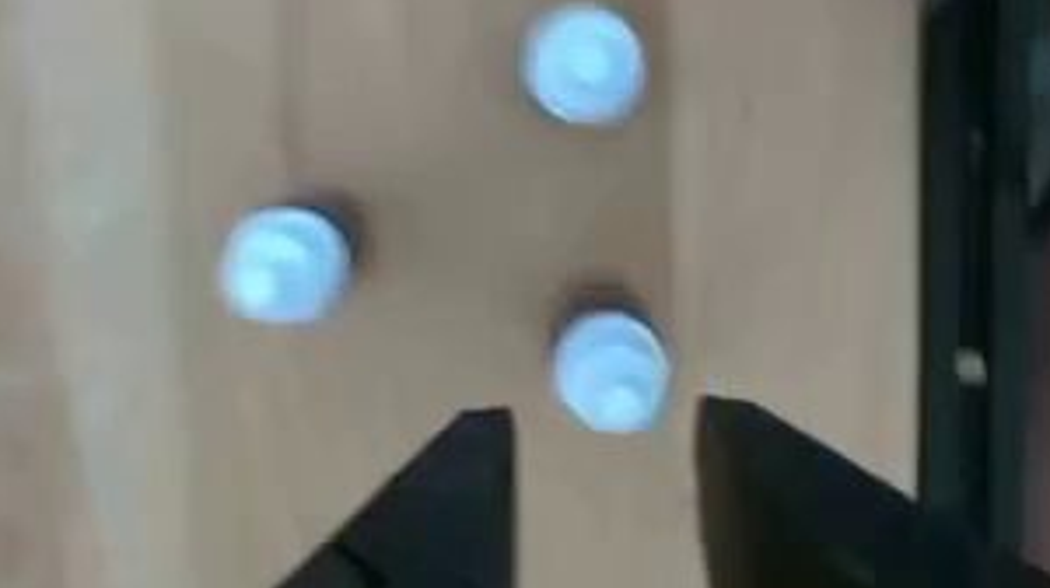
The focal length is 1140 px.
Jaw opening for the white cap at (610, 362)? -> 1.8 centimeters, roughly.
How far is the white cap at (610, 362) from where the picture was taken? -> 16.9 centimeters from the camera.
